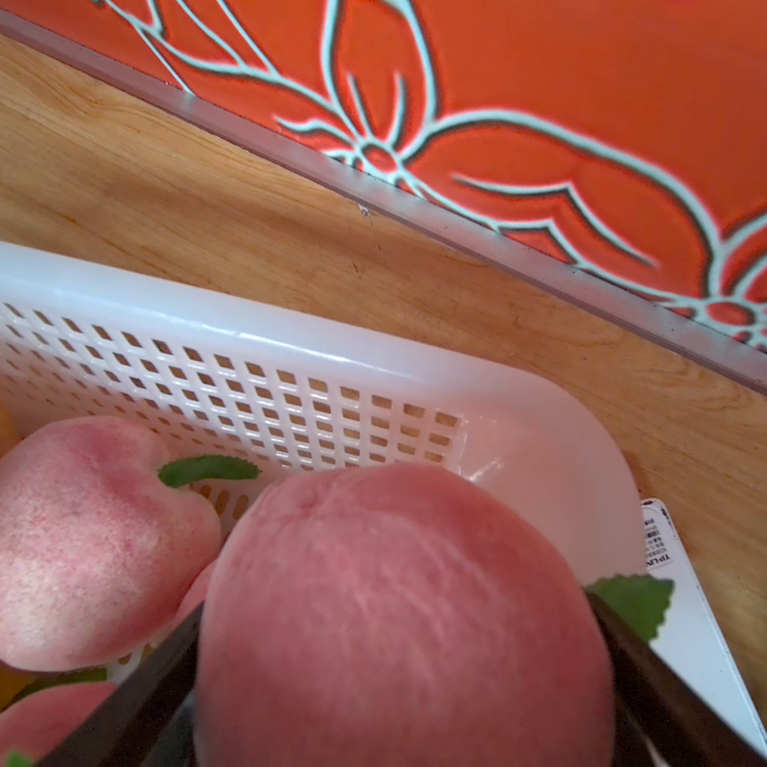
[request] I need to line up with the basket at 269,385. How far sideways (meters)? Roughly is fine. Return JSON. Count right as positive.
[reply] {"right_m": -0.04}
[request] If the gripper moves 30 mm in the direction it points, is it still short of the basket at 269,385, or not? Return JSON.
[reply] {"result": true}
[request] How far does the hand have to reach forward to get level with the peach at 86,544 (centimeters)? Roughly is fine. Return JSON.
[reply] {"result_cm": 3}
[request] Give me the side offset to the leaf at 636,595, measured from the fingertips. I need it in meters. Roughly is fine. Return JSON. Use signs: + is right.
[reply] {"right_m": 0.06}
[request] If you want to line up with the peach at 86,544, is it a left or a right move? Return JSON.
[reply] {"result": "left"}
